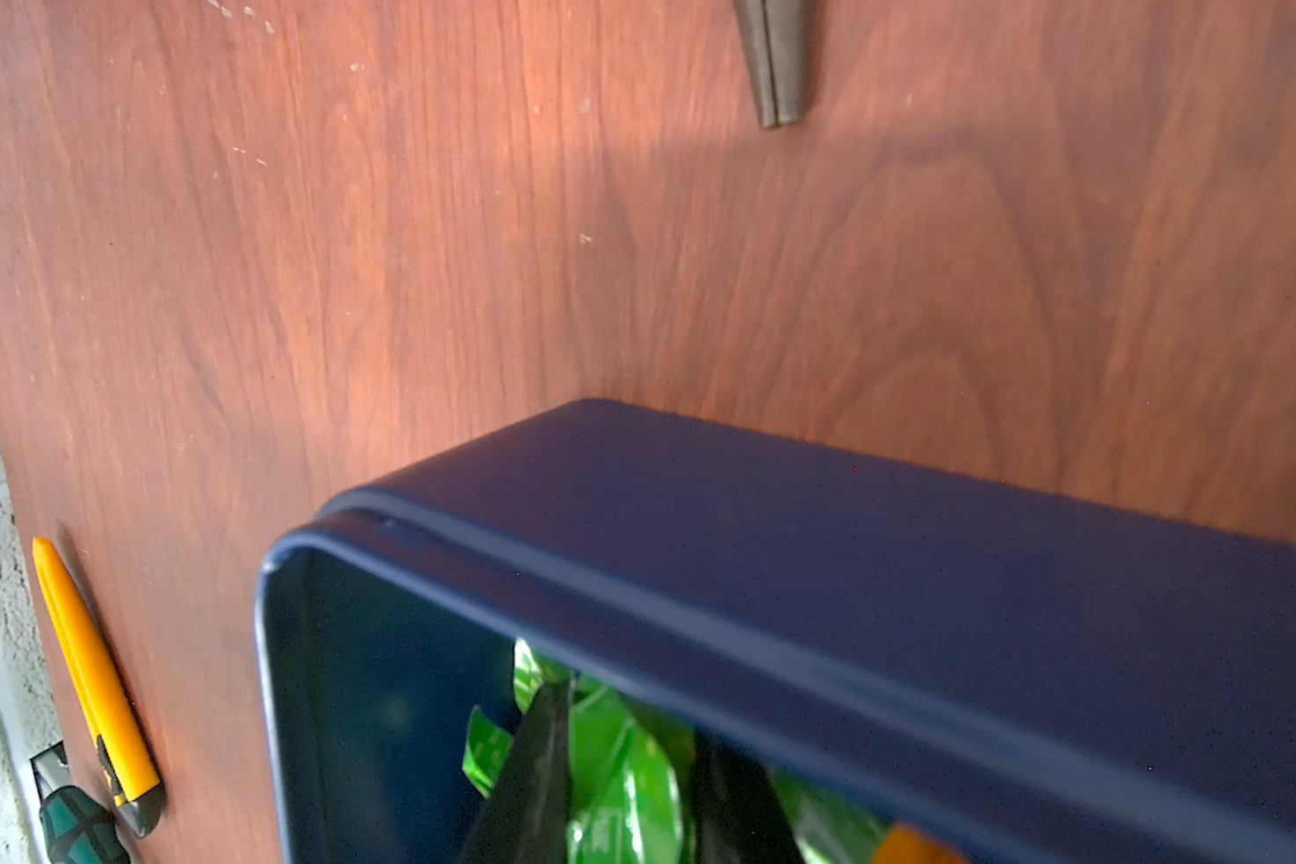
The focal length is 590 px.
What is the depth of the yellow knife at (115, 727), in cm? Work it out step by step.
True size ~ 15.2 cm
Endpoints: (52, 542), (151, 832)
Size in the image = sqrt((151 - 52)**2 + (832 - 542)**2) = 306 px
Depth = focal length * true size / size in the image = 590 * 15.2 / 306 = 29.3 cm
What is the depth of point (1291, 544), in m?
0.070
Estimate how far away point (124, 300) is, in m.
0.223
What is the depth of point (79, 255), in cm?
23.9
